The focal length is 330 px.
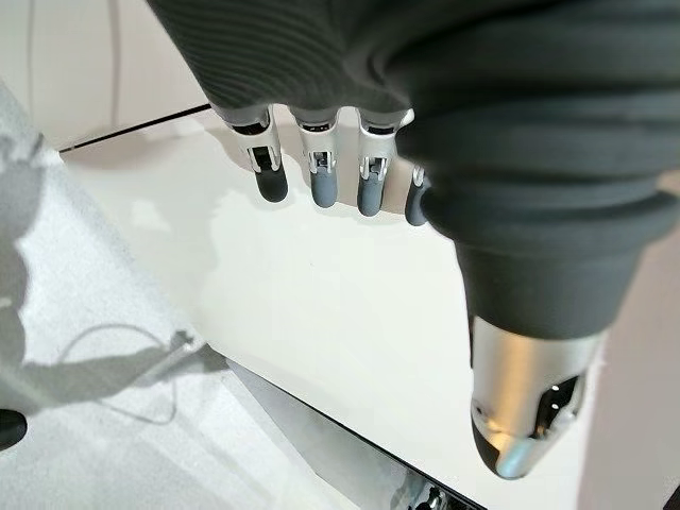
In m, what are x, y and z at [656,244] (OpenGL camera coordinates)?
(0.121, 0.011, -0.130)

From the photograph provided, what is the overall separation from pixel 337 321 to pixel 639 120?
281 millimetres

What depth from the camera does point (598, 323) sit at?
6.1 cm

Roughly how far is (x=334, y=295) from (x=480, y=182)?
0.788ft

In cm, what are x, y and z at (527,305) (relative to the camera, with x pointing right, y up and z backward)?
(3.3, -0.6, -6.1)

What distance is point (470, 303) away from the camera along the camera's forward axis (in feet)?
0.23

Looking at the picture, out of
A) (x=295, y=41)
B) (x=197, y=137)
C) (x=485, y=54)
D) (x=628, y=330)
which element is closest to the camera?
(x=485, y=54)

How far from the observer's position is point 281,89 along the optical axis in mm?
82

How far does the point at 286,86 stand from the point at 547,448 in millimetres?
108

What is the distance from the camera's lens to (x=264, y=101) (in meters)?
0.09

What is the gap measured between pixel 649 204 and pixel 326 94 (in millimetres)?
68

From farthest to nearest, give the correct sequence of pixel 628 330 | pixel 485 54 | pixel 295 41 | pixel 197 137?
pixel 197 137, pixel 628 330, pixel 295 41, pixel 485 54

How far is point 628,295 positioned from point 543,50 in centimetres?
15.3

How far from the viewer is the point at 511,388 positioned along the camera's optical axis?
0.07 metres

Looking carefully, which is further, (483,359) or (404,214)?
(404,214)

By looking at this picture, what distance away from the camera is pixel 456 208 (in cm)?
5.7

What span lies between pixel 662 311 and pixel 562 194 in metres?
0.15

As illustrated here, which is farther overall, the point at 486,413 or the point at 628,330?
the point at 628,330

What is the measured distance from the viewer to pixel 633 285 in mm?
145

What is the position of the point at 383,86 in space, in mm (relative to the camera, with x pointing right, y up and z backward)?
(7, 35, -62)

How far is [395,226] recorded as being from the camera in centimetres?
19.9

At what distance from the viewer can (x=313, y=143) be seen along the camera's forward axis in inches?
6.21

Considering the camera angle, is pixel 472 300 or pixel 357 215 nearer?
pixel 472 300
